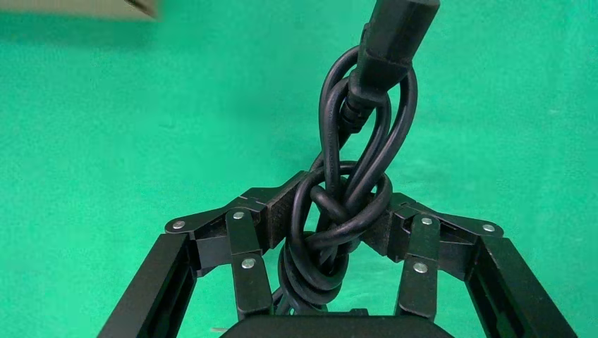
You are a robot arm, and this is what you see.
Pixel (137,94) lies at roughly 9.8 inches from the camera.
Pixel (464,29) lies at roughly 8.8 inches from the camera.
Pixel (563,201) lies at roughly 9.7 inches from the camera.
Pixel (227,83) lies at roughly 9.5 inches from the camera.
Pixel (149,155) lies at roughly 10.1 inches from the camera.
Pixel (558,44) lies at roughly 8.7 inches from the camera.
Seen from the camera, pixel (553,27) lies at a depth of 8.6 inches.
